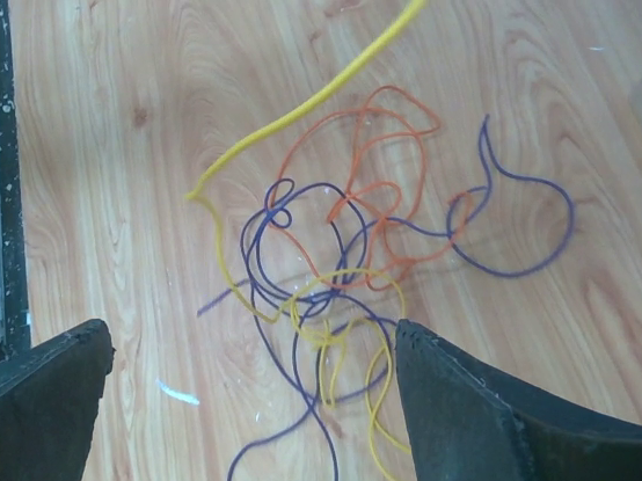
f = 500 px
Query: What lateral correction lines the TCP up with the small white scrap near x=172, y=393? In inches, please. A rough figure will do. Use signs: + is right.
Result: -2
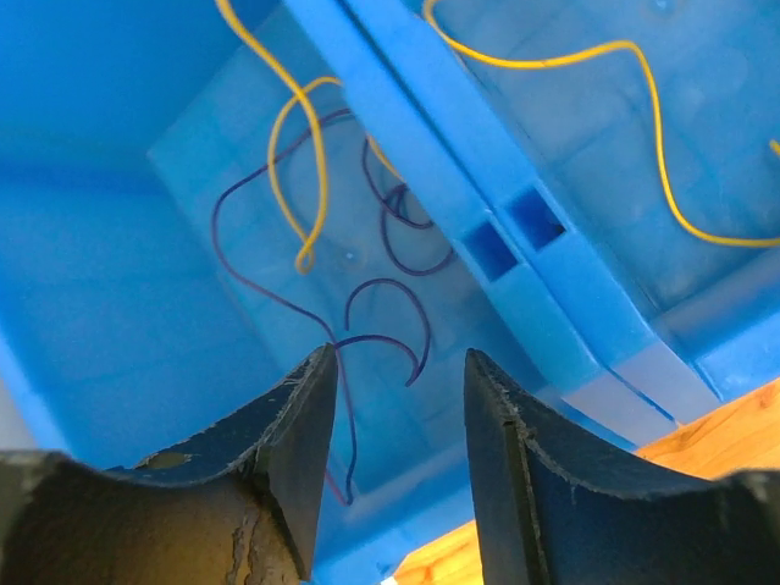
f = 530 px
Query: What lateral correction lines the TCP up with the blue compartment bin near x=701, y=316? In inches, please. A rough figure will do. Use signs: + is right.
Result: +4
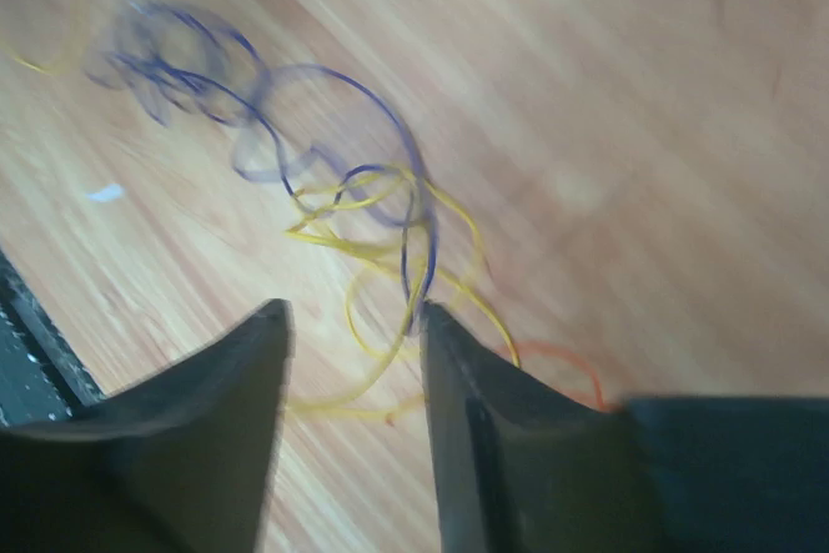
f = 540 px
Query: What lateral correction lines the TCP up with the small white scrap near x=112, y=191? In inches, please. A rough figure will do. Positive means right.
Result: -6
